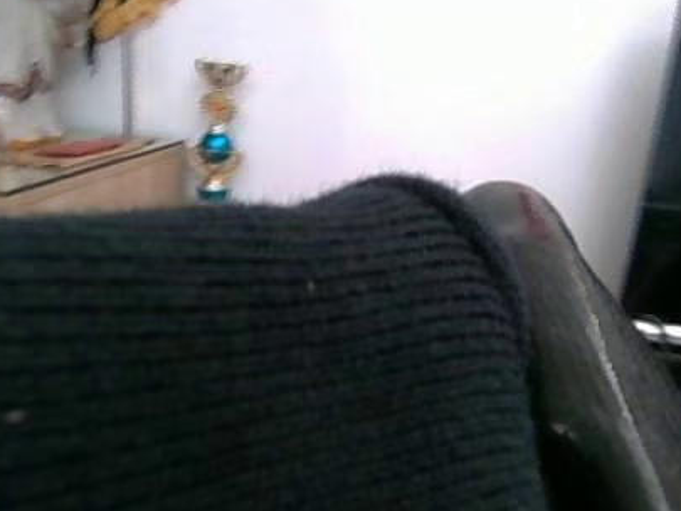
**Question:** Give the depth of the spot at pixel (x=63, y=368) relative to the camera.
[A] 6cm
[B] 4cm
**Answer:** A

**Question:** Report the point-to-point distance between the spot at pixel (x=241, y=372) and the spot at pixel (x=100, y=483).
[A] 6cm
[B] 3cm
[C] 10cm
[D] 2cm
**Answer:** D

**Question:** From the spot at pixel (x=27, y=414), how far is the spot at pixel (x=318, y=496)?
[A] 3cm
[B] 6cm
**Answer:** A

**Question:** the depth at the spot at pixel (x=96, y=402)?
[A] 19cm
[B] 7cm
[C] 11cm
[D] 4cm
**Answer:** B

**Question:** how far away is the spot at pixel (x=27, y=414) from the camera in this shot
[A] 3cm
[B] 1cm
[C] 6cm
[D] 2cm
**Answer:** C

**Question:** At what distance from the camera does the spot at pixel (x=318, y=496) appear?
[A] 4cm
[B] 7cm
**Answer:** B

